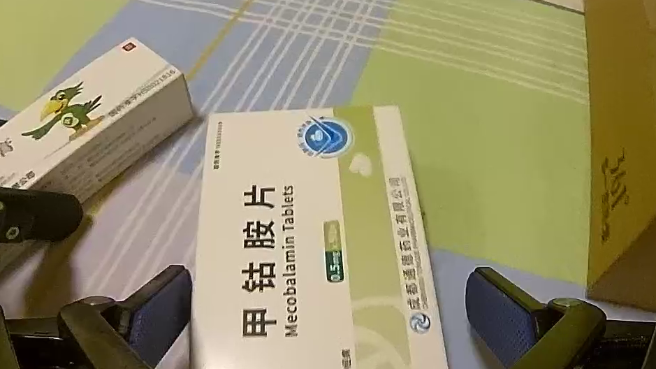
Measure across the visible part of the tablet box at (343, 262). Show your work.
True size ≈ 6.0 cm
Edges: (195, 264), (429, 261)
Size in pixels = sqrt((429 - 195)^2 + (264 - 261)^2) = 234 px
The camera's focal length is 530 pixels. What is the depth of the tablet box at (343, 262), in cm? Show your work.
Distance from the camera = focal length * true size / size in pixels = 530 * 6.0 / 234 = 13.6 cm
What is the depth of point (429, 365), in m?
0.113
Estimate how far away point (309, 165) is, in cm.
15.1
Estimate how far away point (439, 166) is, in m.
0.207
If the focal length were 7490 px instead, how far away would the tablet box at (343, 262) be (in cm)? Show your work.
Distance from the camera = focal length * true size / size in pixels = 7490 * 6.0 / 234 = 192.1 cm
